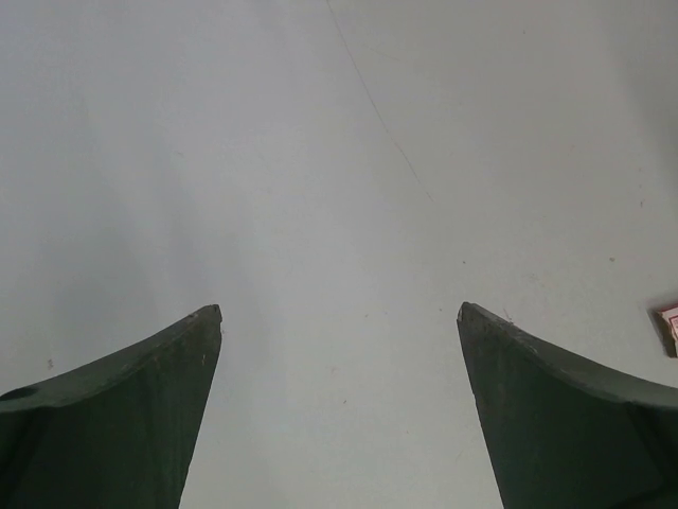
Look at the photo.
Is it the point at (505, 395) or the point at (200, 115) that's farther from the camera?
The point at (200, 115)
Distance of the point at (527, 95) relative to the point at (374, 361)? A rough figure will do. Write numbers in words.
Two hundred sixty-four millimetres
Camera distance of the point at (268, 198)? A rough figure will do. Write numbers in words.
Three hundred forty-six millimetres
